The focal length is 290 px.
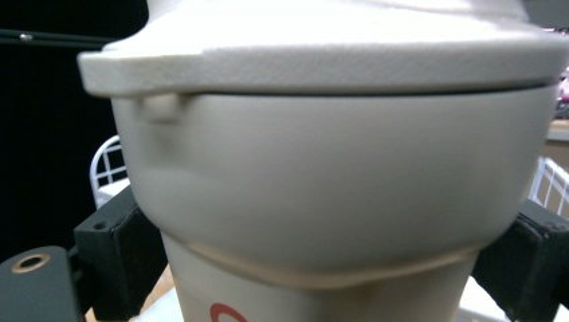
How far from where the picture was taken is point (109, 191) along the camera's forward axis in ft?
1.064

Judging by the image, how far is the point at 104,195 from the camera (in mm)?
322

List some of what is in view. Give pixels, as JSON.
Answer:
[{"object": "cup", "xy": [329, 201]}]
